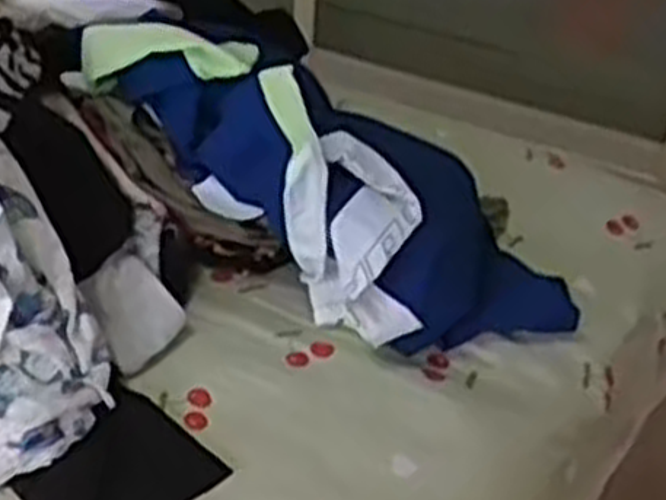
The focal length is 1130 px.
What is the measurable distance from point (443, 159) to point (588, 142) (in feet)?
3.693

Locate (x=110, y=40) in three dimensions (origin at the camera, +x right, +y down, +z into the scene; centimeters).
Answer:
(-18.9, -17.7, 95.8)

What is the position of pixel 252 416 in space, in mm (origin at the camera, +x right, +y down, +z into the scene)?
(-62, 128, 867)

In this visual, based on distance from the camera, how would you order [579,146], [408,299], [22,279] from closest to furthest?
[22,279] → [408,299] → [579,146]

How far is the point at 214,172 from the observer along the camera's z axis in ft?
2.997

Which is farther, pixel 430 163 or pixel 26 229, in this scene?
pixel 430 163

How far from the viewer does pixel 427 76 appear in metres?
2.163

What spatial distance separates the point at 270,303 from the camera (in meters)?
1.006

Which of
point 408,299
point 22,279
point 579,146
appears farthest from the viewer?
point 579,146

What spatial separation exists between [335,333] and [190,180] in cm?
18.1

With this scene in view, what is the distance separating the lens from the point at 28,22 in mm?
1005

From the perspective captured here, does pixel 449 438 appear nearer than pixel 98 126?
Yes

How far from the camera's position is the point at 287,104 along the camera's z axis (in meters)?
0.893

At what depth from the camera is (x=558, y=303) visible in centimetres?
102.4

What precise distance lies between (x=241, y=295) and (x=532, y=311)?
0.854ft

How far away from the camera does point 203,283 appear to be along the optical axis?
1.023 m

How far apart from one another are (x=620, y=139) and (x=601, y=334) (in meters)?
1.058

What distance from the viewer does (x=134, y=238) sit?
94.6 centimetres

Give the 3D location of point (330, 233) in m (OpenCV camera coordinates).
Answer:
(-0.003, -0.012, 0.894)

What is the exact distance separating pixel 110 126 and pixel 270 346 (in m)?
0.234

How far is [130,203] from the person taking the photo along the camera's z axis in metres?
0.960

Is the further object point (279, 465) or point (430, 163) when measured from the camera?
point (430, 163)

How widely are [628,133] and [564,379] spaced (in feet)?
3.624
